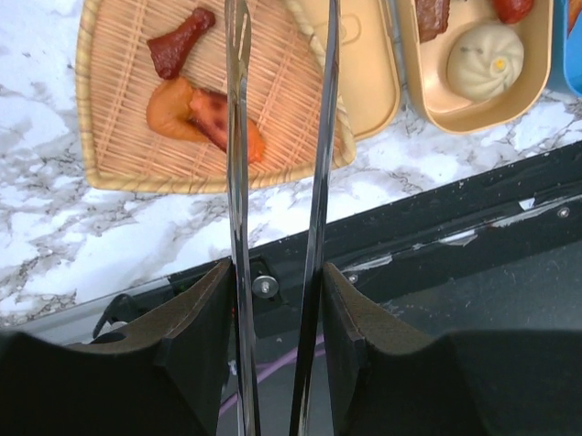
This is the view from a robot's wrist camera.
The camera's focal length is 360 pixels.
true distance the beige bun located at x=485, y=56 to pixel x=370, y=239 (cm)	20
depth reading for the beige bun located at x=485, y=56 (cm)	28
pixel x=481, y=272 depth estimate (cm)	42
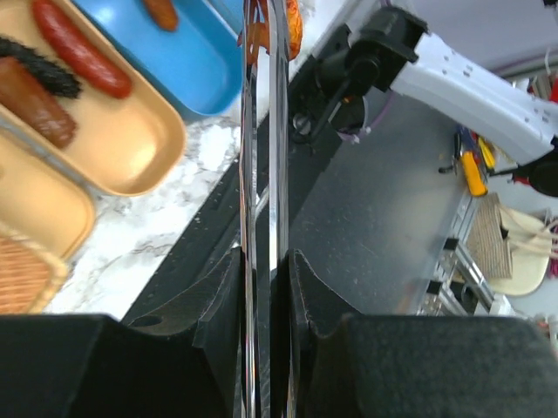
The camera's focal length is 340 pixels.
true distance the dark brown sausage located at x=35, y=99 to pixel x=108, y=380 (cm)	32
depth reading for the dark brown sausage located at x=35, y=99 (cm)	27
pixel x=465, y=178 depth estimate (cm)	80
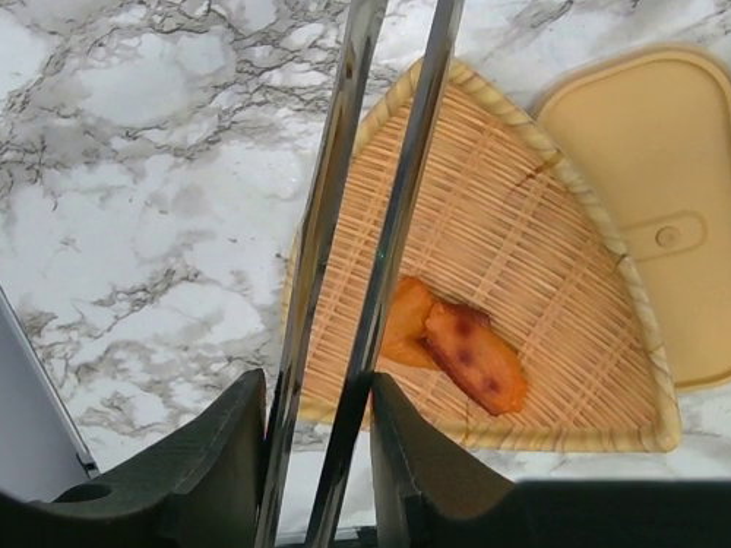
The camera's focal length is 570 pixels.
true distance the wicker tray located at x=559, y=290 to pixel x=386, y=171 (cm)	12
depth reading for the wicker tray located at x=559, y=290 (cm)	32
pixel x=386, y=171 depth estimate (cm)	32
